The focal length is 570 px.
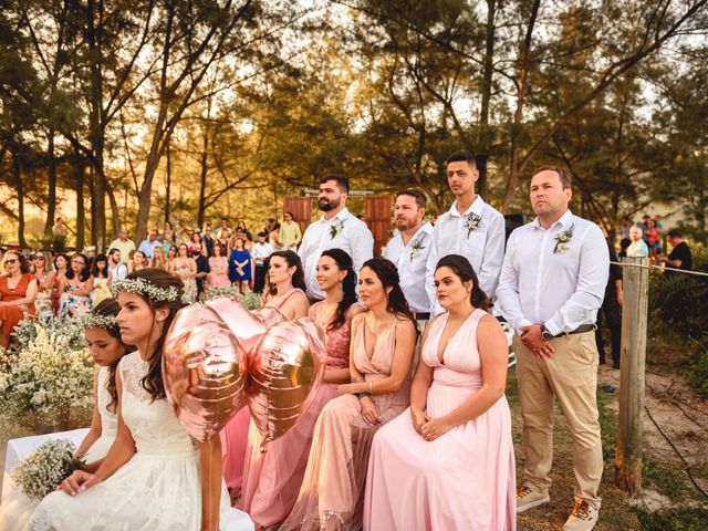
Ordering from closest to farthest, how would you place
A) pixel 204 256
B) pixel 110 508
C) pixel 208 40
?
pixel 110 508, pixel 204 256, pixel 208 40

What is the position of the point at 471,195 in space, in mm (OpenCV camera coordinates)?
(846, -504, 4121)

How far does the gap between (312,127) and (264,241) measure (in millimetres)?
3979

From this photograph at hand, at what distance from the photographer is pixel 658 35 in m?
11.5

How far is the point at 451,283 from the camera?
3.30 m

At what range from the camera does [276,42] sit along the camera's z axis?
1524cm

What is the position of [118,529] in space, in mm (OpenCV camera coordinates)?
(-889, 997, 2170)

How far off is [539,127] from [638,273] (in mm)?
10050

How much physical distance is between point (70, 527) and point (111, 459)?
0.99 feet

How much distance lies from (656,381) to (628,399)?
141 inches

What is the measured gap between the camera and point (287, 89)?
16141 mm

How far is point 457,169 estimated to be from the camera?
399cm

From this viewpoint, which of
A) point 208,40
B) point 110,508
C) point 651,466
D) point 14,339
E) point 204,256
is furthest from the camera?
point 208,40

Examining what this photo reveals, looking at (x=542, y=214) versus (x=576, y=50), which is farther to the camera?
(x=576, y=50)

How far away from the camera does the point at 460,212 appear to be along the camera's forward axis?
4160 millimetres

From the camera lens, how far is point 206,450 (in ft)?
7.17

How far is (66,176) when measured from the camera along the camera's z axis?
2156 centimetres

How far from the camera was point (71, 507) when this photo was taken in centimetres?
221

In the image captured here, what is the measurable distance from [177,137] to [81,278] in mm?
18039

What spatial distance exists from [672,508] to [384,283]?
2.31m

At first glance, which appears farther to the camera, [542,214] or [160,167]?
[160,167]

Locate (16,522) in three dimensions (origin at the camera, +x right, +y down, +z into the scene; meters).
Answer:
(-1.40, 1.06, 2.37)

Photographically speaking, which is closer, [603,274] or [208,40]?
[603,274]
